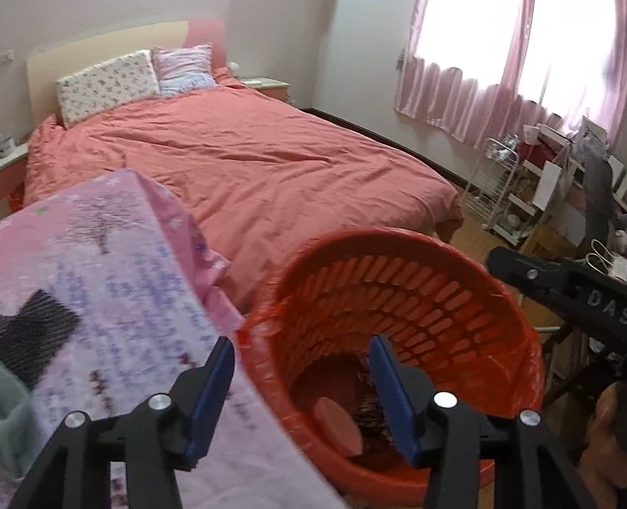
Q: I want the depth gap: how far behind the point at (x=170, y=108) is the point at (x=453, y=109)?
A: 46.6 centimeters
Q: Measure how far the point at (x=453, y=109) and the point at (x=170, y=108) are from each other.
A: 186.4 centimeters
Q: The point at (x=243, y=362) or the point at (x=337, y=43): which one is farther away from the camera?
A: The point at (x=337, y=43)
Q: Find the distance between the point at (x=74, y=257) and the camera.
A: 21.9 centimeters
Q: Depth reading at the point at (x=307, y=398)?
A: 38.1 centimeters
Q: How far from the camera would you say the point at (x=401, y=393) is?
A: 8.1 centimeters
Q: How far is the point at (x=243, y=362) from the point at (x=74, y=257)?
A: 19.3 centimeters
